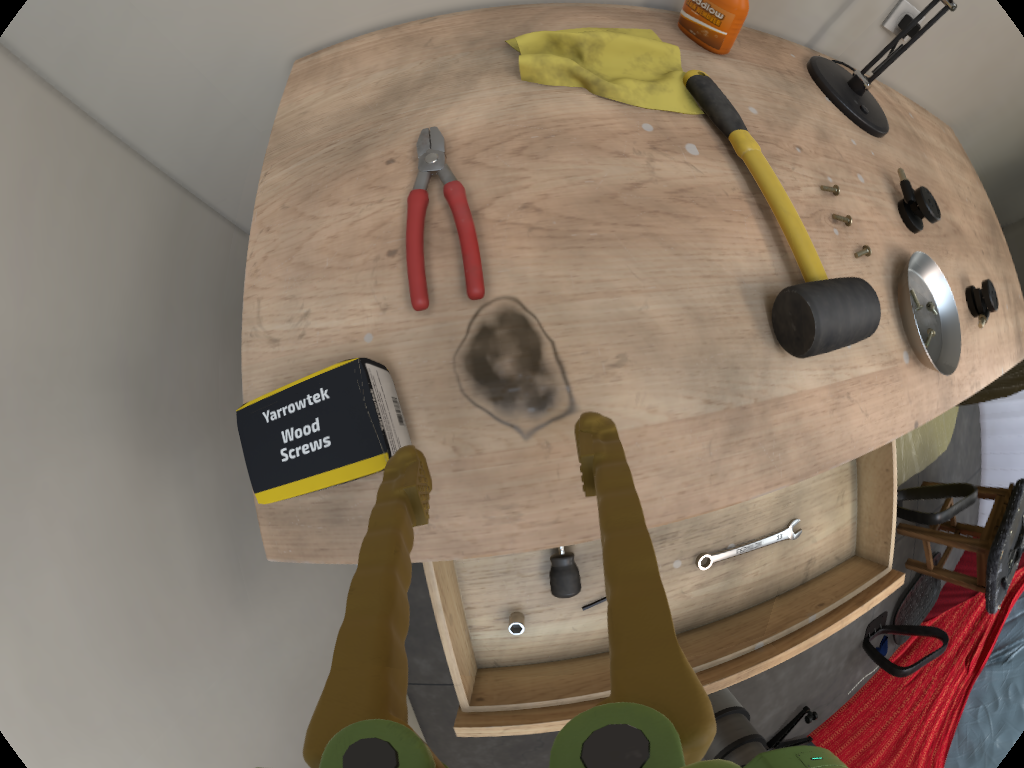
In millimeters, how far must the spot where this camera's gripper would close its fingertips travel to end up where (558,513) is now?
100

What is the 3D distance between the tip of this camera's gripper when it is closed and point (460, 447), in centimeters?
8.8

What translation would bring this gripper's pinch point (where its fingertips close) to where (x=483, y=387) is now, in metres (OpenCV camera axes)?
(-0.015, -0.031, 0.085)

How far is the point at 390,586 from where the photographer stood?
8.0cm

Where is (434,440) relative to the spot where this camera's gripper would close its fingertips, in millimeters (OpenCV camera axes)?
(-49, 6, 83)

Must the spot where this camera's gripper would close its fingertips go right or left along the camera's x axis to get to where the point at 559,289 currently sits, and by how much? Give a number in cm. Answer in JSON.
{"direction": "right", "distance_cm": 3.9}

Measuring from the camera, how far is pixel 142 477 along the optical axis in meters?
0.357

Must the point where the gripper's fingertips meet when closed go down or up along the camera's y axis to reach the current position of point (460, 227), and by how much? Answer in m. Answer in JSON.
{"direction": "up", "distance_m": 0.148}

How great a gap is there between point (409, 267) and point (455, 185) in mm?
76

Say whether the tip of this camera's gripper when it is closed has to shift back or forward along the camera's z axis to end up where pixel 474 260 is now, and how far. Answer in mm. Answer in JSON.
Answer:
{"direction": "forward", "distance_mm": 83}

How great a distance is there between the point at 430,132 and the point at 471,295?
16.4cm

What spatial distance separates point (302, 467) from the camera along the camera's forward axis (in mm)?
203

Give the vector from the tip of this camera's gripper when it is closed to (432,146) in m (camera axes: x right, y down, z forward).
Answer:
(-0.062, -0.234, 0.096)

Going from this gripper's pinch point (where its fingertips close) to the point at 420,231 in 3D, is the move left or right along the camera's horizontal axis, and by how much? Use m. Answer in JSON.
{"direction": "left", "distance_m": 0.064}

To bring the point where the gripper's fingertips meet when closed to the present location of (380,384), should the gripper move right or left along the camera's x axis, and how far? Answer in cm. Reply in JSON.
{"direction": "left", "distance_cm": 7.9}

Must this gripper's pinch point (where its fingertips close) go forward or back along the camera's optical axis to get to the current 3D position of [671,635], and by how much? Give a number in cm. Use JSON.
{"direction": "back", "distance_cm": 11.9}

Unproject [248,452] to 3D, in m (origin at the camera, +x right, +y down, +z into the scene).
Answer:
(-0.178, 0.046, 0.205)

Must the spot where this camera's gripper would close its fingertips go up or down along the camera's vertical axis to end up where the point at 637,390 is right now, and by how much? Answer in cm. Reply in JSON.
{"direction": "up", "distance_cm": 2.9}

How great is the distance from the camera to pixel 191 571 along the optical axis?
0.404 m

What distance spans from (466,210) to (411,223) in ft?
0.140
